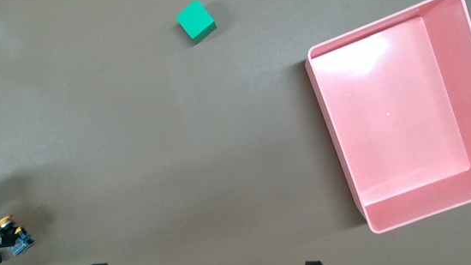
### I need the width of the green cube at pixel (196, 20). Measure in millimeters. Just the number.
49

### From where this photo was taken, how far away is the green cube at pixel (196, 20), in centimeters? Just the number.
56.4

